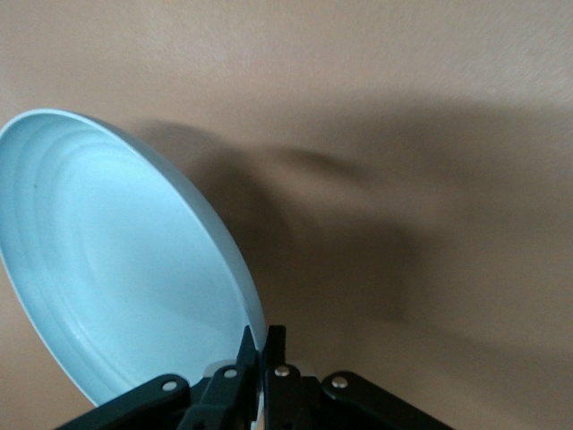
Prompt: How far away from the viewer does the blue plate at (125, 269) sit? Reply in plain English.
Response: I'd say 20.4cm.

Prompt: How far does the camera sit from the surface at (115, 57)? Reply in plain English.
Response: About 24.0cm.

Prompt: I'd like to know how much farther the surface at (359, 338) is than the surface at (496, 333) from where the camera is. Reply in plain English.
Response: 3.7cm farther.

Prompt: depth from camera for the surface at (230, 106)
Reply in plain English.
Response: Close to 20.4cm.

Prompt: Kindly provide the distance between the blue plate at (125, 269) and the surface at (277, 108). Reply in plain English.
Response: approx 12.8cm

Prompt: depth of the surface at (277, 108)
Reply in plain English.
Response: The depth is 19.0cm.

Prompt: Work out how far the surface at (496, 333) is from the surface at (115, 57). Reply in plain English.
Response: Roughly 28.7cm in a straight line.

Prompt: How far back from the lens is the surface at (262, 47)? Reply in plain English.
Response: Depth: 18.5cm.

